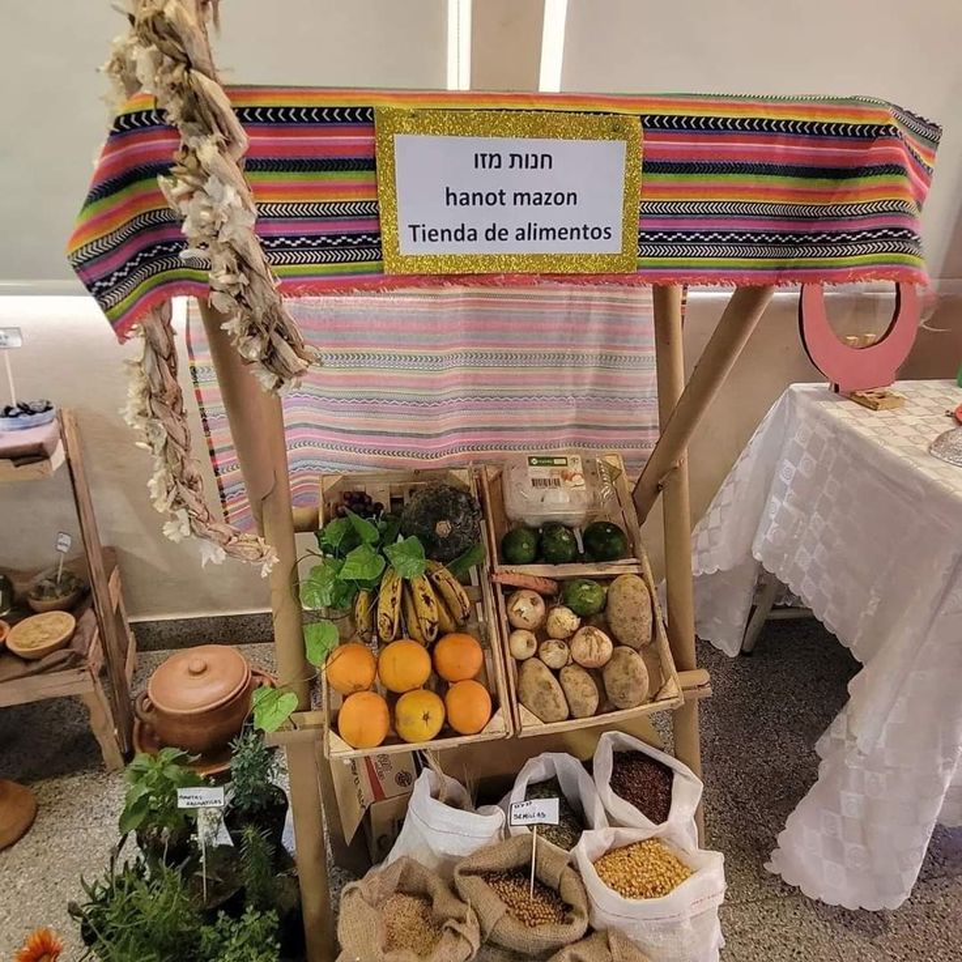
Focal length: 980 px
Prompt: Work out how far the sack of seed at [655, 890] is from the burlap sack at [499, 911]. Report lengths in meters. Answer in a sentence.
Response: The distance of the sack of seed at [655, 890] from the burlap sack at [499, 911] is about 0.24 meters.

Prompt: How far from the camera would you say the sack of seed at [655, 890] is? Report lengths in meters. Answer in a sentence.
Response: The camera is separated from the sack of seed at [655, 890] by 1.50 meters.

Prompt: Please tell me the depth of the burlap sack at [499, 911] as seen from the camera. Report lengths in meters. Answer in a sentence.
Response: The estimated depth of the burlap sack at [499, 911] from the camera is 1.46 meters.

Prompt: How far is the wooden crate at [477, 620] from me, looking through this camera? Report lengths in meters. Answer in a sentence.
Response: The depth of the wooden crate at [477, 620] is 1.60 meters.

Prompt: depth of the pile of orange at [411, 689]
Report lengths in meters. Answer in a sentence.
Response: The pile of orange at [411, 689] has a depth from the camera of 1.50 meters.

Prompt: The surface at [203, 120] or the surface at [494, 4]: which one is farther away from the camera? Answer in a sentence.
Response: Of the two, the surface at [203, 120] and the surface at [494, 4], the farther is the surface at [494, 4].

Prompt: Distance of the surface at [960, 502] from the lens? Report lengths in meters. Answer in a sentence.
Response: The z-distance from the camera to the surface at [960, 502] is 1.65 meters.

